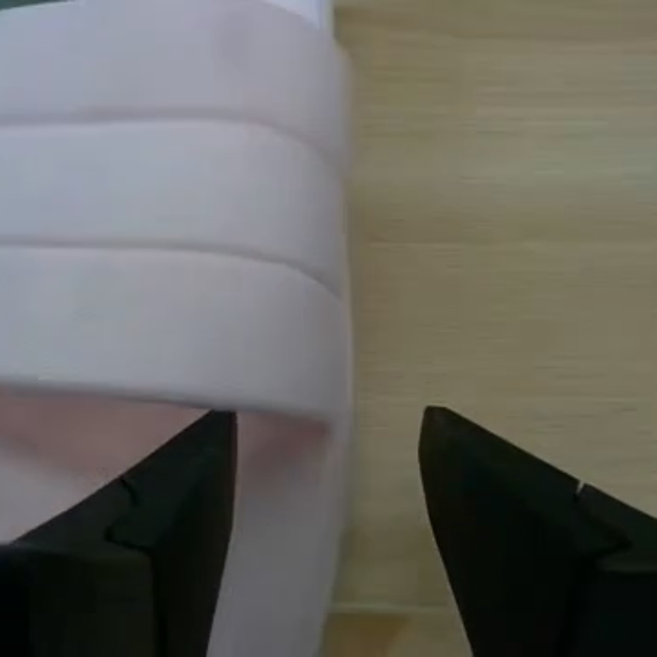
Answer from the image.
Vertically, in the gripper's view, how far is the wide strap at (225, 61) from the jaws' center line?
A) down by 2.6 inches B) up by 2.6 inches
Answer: B
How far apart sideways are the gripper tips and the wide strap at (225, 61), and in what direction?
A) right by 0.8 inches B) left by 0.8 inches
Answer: B
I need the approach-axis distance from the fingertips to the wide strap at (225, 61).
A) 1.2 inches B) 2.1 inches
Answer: A
